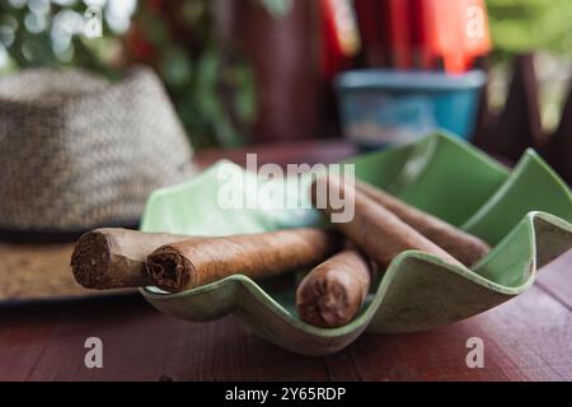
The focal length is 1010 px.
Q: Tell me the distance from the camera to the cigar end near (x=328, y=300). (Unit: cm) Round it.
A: 31
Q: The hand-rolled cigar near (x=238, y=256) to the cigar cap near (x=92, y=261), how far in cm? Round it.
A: 5
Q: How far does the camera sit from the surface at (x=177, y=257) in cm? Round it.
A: 33
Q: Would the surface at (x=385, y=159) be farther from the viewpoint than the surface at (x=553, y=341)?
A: yes
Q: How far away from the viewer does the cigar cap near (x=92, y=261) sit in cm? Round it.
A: 33
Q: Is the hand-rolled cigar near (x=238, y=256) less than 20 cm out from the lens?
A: no
